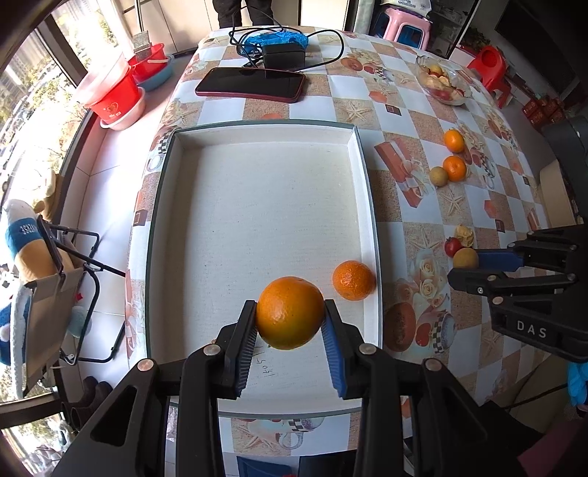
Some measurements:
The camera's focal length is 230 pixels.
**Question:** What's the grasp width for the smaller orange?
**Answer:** 3.4cm

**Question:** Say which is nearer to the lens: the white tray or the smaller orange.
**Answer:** the smaller orange

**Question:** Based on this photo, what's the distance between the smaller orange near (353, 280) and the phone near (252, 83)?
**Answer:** 30.7cm

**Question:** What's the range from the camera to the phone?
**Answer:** 26.7cm

